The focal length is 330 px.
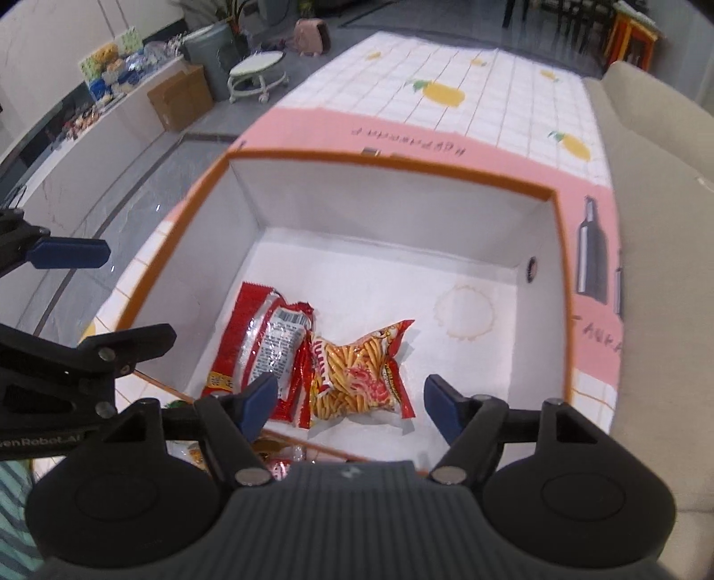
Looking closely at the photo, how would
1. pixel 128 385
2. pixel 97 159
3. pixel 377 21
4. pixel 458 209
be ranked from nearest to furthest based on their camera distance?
1. pixel 458 209
2. pixel 128 385
3. pixel 97 159
4. pixel 377 21

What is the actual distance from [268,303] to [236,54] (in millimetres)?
1642

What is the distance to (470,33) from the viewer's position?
1752 mm

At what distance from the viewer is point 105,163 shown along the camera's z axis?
111.9 cm

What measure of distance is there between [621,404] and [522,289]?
0.167m

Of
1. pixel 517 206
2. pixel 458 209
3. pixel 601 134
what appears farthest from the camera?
pixel 601 134

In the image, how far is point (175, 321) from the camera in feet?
0.851

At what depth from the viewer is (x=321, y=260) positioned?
0.342m

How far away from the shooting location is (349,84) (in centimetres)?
53.7

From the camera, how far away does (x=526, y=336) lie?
0.252 m

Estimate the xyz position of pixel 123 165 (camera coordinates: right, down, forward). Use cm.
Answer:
(-109.1, -64.7, 122.0)

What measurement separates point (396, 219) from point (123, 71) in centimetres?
169.3

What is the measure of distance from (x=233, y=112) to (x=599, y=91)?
1440 millimetres

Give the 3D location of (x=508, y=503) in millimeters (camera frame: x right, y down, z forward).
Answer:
(27, 35, 46)

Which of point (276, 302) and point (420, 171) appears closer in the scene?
point (420, 171)

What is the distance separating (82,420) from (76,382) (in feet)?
0.051

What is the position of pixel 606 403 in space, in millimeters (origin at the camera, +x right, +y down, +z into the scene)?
(241, 97, 239)

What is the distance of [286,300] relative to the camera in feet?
1.065

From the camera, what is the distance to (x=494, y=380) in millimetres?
266

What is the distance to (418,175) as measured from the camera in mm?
249

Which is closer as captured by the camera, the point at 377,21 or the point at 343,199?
the point at 343,199

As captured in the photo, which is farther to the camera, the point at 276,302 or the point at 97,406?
the point at 276,302

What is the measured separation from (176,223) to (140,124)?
4.981ft
